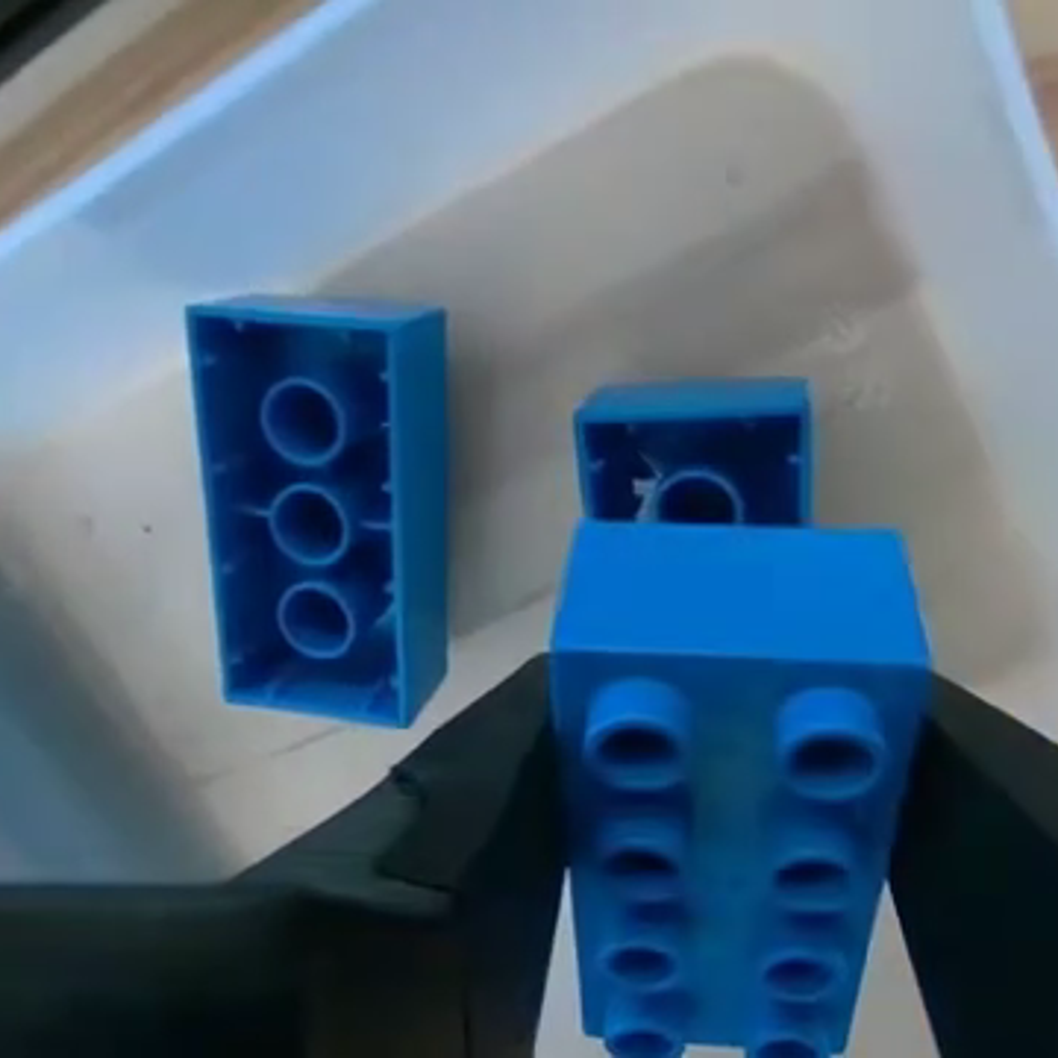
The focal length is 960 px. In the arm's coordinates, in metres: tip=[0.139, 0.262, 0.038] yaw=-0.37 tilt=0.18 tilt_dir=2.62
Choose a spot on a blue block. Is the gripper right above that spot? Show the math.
Blue block: pixel (733, 750)
Going straight down, the gripper lands at: (726, 703)
Gap right in the image ≈ 0.002 m
Gap up in the image ≈ 0.007 m (measured in the arm's xy plane; from this camera angle, the point appears below the landing spot)
Image right, in the arm's axes = (cos(yaw), sin(yaw)) = (cos(-0.37), sin(-0.37)) = (0.932, -0.362)
Image up, in the arm's axes = (-sin(yaw), cos(yaw)) = (0.362, 0.932)
Move = gap right × image right + gap up × image up = 0.002 × (0.932, -0.362) + 0.007 × (0.362, 0.932) = (0.004, 0.006) m
Target = tip + move = (0.139, 0.262) + (0.004, 0.006) = (0.143, 0.268) m
Length of the move = √(0.004² + 0.006²) = 0.007 m
Lined up (within 0.02 m)? 0.007 < 0.02, so yes
